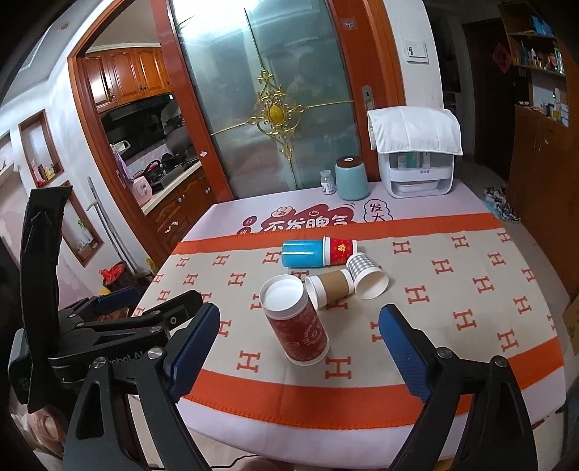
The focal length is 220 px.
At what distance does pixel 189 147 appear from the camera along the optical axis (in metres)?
1.916

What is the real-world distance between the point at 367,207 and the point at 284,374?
558mm

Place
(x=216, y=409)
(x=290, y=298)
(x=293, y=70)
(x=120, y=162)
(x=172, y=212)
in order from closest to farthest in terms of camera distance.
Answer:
(x=290, y=298) < (x=216, y=409) < (x=293, y=70) < (x=120, y=162) < (x=172, y=212)

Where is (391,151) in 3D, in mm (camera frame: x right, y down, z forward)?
(271, -286, 572)

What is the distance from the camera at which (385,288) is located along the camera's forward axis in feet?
1.480

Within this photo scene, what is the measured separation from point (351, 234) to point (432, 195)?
1.181 feet

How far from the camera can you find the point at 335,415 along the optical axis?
0.282m

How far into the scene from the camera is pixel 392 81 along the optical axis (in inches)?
22.15

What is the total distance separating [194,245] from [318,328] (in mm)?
630

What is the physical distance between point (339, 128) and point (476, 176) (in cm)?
235.4

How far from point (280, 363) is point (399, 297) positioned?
0.272m

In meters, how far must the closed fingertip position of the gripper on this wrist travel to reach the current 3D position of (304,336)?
0.201

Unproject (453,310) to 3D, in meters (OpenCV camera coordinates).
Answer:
(0.311, 0.125, 0.360)

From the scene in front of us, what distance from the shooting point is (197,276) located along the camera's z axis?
0.630m

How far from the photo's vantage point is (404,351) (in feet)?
0.297

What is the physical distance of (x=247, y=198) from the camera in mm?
977

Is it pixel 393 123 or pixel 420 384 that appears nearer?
pixel 420 384

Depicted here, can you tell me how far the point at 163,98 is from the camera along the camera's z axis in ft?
5.165

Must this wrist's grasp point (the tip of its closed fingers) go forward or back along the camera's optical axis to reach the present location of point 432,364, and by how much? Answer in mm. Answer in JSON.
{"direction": "back", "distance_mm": 58}

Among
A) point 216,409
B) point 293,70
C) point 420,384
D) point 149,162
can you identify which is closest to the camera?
point 420,384

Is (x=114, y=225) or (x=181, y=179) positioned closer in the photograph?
(x=114, y=225)

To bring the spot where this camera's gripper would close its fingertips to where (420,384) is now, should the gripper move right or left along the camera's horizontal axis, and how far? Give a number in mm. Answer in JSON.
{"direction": "right", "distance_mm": 50}

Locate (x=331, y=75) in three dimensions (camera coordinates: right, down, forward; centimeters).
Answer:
(11.8, -63.6, 62.5)

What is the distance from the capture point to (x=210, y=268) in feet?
2.119

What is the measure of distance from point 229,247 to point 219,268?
3.71 inches

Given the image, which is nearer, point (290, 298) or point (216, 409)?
point (290, 298)

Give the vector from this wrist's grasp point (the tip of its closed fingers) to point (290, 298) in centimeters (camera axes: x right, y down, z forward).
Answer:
(-1.2, 2.7, 15.3)
